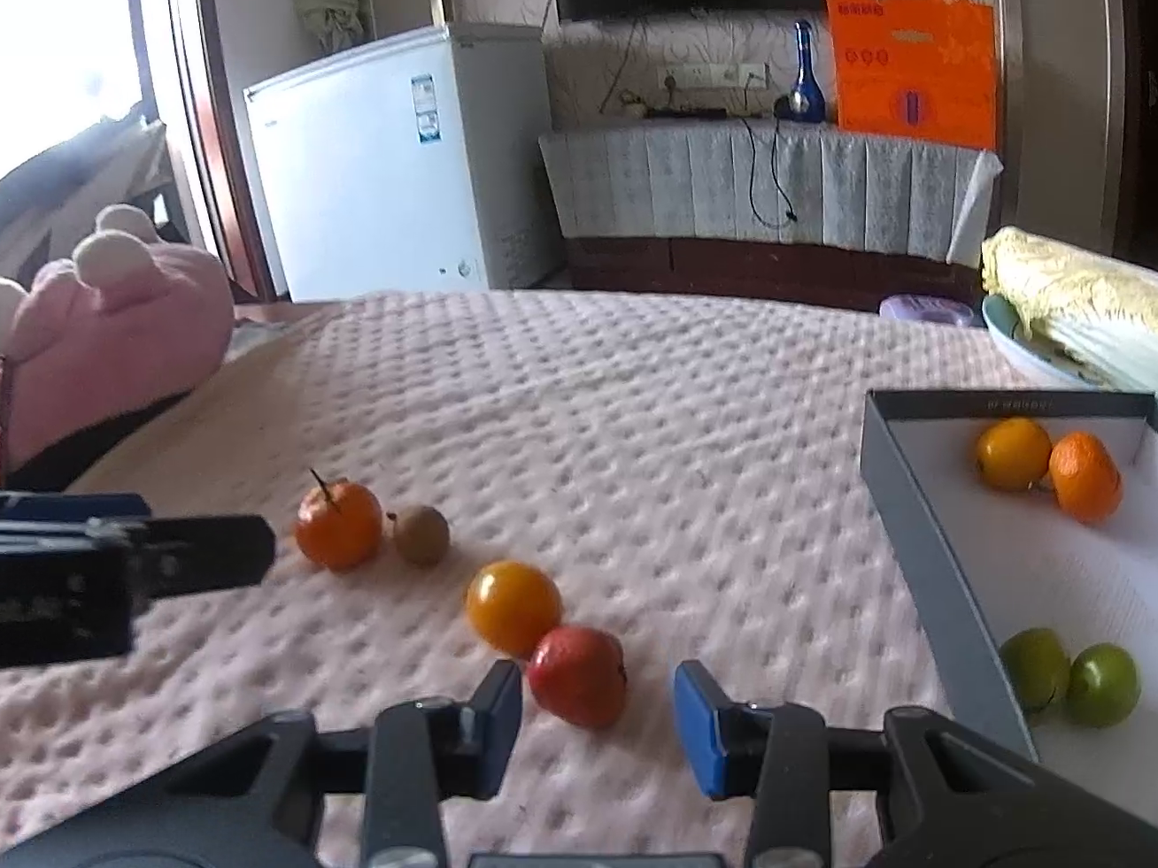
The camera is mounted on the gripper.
1. Would the red fruit at 579,667 go between two walls 2 centimetres apart? Yes or no?
no
2. Distance of the red fruit at 579,667 relative to the green lime at 1106,687? Give it in centimetres. Answer in a sentence.
A string stretched from the green lime at 1106,687 to the red fruit at 579,667 would measure 16.2 centimetres.
3. Does the green lime at 1106,687 or the small brown fruit at 417,532 sit farther from the camera? Answer in a sentence.
Between the green lime at 1106,687 and the small brown fruit at 417,532, the one lying at greater depth is the small brown fruit.
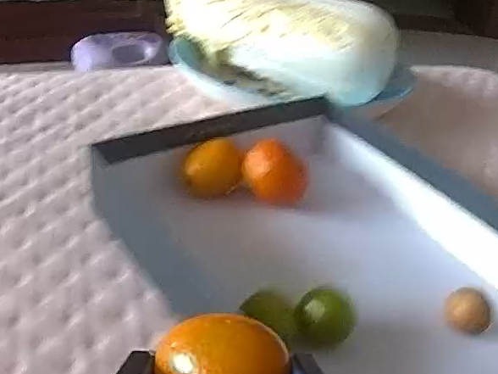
4. Would the green fruit at 324,314 go between two walls 6 centimetres apart? Yes or no?
yes
5. Distance of the green fruit at 324,314 relative to the orange at 221,371? Give it in centimetres. Answer in a sentence.
A string stretched from the orange at 221,371 to the green fruit at 324,314 would measure 13.6 centimetres.
6. Does the tray at 385,226 or the green fruit at 324,314 sit farther from the camera? Answer in a sentence.
Between the tray at 385,226 and the green fruit at 324,314, the one lying at greater depth is the tray.
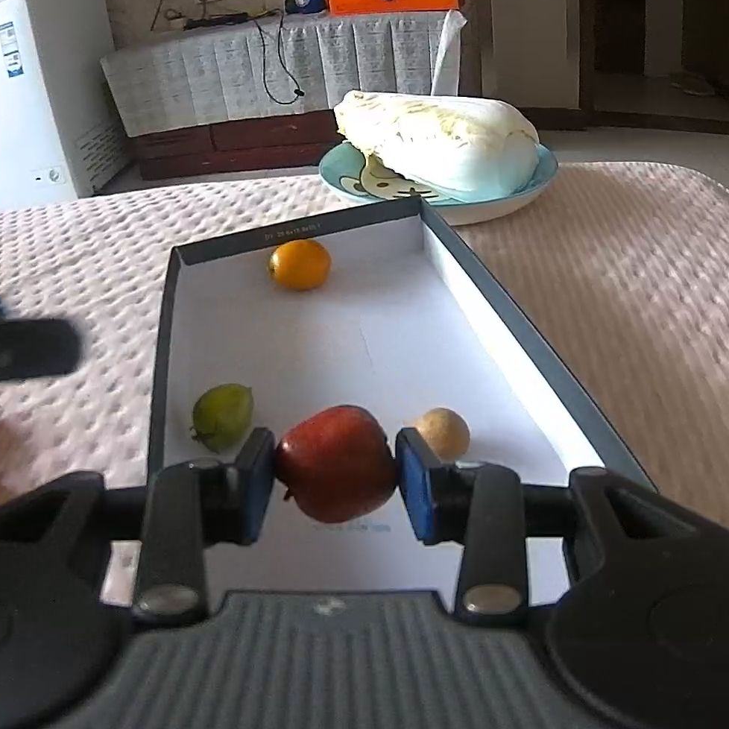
7. Distance of the red fruit at 333,460 relative to the cabbage at 470,147? Give it in centimetres. Answer in a sentence.
A string stretched from the cabbage at 470,147 to the red fruit at 333,460 would measure 31.9 centimetres.
8. Does the cabbage or the red fruit at 333,460 sit farther from the camera? Answer in a sentence.
Between the cabbage and the red fruit at 333,460, the one lying at greater depth is the cabbage.
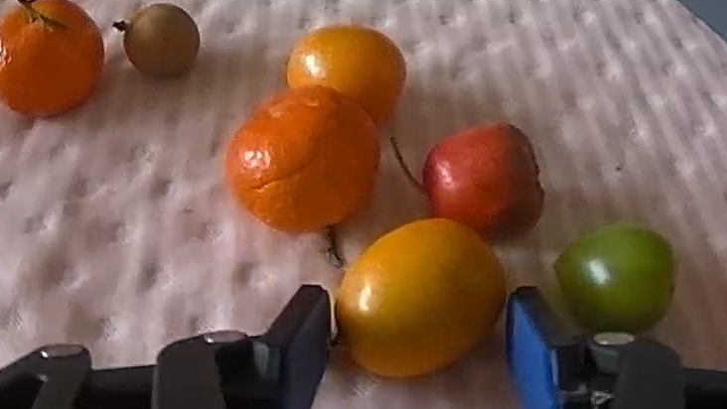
9. Distance of the yellow-orange round fruit at 302,160 relative to the yellow fruit at 418,299? Give it in centimetres. Answer in a sentence.
A string stretched from the yellow fruit at 418,299 to the yellow-orange round fruit at 302,160 would measure 5.1 centimetres.
10. Does the yellow-orange round fruit at 302,160 or the yellow fruit at 418,299 sit farther from the camera? Answer in a sentence.
Between the yellow-orange round fruit at 302,160 and the yellow fruit at 418,299, the one lying at greater depth is the yellow-orange round fruit.
